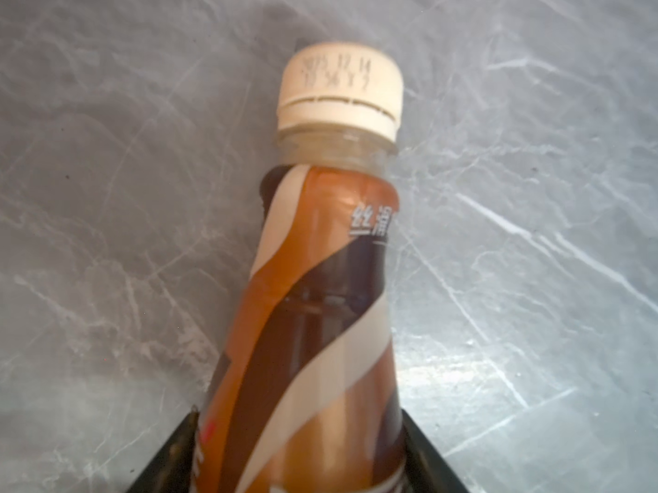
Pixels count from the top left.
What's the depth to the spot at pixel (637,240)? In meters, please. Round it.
0.13 m
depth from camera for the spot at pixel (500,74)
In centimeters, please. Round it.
12 cm
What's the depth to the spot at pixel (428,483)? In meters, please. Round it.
0.06 m
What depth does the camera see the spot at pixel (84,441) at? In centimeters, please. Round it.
12 cm
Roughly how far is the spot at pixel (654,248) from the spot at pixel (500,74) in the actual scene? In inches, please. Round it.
3 in
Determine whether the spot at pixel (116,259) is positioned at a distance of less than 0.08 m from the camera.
no
